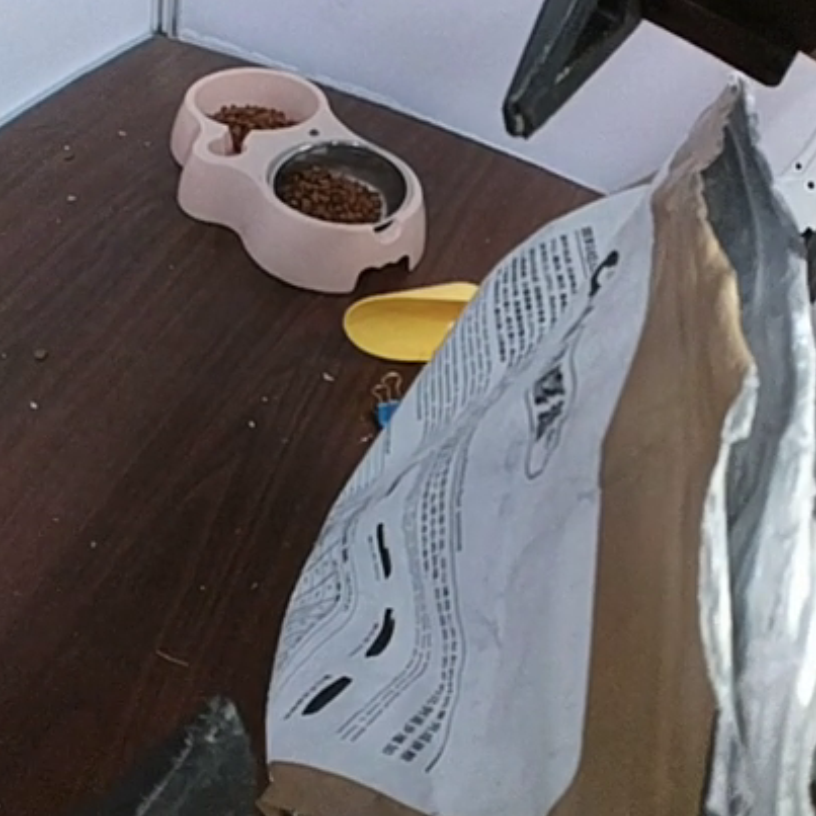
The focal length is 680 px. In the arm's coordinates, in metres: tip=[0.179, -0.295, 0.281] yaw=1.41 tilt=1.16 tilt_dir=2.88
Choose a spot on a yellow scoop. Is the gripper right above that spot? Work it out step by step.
Yellow scoop: at (399, 327)
Going straight down, the gripper lands at: (420, 779)
Offset right in the picture: about 0.004 m
Offset up in the picture: about 0.324 m
Picture right, in the arm's axes = (cos(yaw), sin(yaw)) = (cos(1.41), sin(1.41)) = (0.160, 0.987)
Picture up, in the arm's axes = (-sin(yaw), cos(yaw)) = (-0.987, 0.160)
Move = offset right * picture right + offset up * picture up = 0.004 * (0.160, 0.987) + 0.324 * (-0.987, 0.160) = (-0.319, 0.056) m
New position = tip + move = (0.179, -0.295) + (-0.319, 0.056) = (-0.140, -0.239) m
Distance to move = sqrt((-0.319)^2 + 0.056^2) = 0.324 m
Lined up (within 0.02 m)? 0.324 >= 0.02, so no
